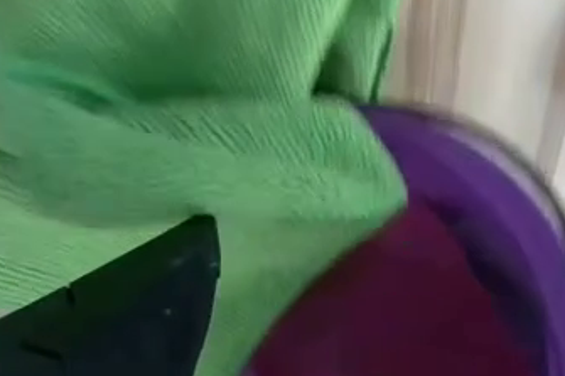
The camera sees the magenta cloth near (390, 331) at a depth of 17.3 cm.
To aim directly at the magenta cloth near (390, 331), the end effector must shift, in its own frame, down.
